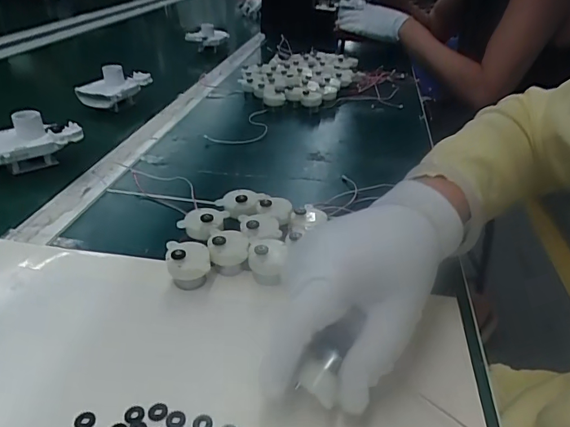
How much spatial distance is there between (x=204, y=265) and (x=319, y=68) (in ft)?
1.902

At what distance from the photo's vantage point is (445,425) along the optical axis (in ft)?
0.820

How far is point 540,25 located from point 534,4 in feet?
0.136

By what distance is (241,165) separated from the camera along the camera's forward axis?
52.6 centimetres

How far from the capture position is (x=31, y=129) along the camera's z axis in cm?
49.8

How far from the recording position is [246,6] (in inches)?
55.37

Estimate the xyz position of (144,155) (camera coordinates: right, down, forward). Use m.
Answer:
(-0.167, -0.069, 0.543)

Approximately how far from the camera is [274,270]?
0.342 m

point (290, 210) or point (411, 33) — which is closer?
point (290, 210)

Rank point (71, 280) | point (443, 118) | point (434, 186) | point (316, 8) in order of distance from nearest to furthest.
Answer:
point (434, 186)
point (71, 280)
point (443, 118)
point (316, 8)

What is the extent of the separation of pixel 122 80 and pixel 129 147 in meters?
0.162

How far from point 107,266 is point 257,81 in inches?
17.39

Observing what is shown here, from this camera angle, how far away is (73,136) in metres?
0.502

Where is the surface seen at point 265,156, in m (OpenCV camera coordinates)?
(-0.024, -0.069, 0.548)

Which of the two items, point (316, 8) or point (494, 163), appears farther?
point (316, 8)

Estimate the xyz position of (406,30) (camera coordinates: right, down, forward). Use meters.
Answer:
(0.258, -0.387, 0.946)

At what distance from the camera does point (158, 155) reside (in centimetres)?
54.1

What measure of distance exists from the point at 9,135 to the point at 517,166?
0.498 m

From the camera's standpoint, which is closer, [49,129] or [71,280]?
[71,280]

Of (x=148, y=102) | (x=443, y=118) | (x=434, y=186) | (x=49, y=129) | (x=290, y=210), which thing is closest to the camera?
(x=434, y=186)

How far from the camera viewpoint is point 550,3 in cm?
82.2

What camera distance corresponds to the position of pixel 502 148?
337 mm

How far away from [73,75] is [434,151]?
1188mm
